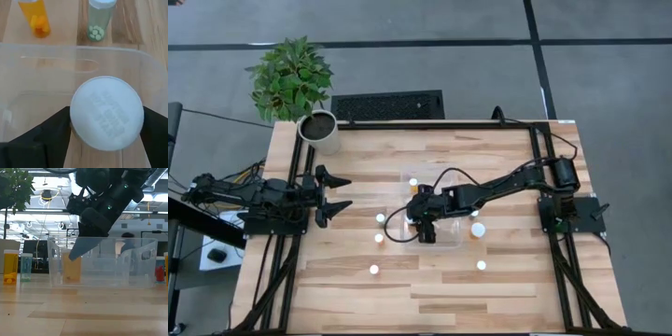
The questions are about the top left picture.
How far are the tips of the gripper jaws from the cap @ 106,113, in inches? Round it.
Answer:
I estimate 1 inch.
